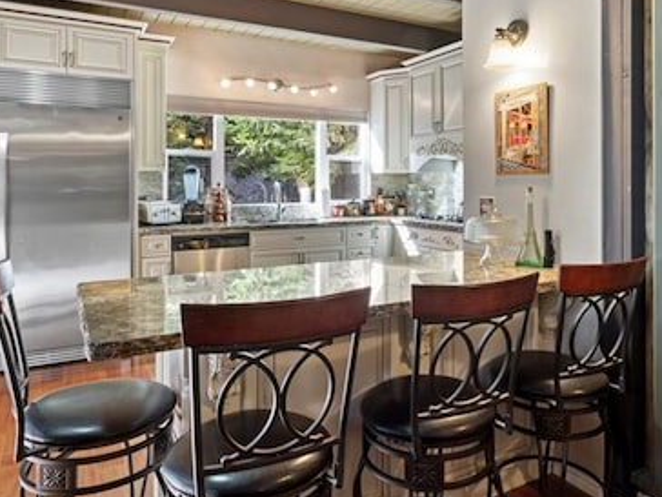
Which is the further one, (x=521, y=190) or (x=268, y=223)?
(x=268, y=223)

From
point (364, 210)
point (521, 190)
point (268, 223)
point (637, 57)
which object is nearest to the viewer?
point (637, 57)

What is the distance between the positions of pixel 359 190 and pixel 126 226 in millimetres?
2554

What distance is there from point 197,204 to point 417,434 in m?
3.89

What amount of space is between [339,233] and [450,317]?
11.8ft

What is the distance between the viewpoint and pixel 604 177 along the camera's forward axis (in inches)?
82.1

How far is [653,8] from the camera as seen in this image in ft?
6.06

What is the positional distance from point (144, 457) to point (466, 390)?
1772mm

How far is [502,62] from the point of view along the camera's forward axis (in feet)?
7.99

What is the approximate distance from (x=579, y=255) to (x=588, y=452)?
843 mm

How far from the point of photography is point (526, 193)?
2.49m

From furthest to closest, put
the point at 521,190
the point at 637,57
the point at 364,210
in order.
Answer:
the point at 364,210, the point at 521,190, the point at 637,57

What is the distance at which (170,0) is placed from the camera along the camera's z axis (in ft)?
12.5

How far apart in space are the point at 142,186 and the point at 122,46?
1.28m

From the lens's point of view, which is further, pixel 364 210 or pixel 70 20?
pixel 364 210

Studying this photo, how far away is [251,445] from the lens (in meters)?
1.30

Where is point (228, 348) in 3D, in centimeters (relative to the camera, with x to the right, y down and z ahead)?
(-21, 21, 118)

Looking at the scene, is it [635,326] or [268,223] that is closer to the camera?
[635,326]

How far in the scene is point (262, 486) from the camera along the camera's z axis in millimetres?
1307

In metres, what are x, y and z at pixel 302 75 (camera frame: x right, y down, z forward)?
(-0.27, -1.77, 5.31)

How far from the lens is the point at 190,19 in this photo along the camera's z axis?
4.44 m

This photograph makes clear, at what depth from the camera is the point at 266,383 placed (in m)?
1.79

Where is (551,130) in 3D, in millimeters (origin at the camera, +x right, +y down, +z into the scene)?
(1036, -552, 2332)
